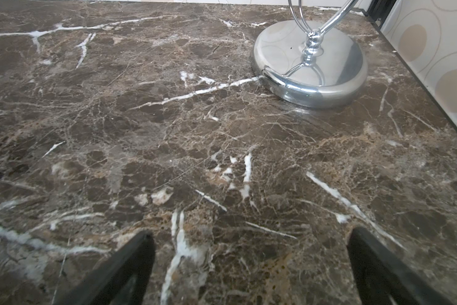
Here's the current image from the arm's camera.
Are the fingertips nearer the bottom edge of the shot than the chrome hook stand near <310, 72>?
yes
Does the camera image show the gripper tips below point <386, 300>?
no
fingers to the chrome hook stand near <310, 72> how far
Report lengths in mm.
190 millimeters
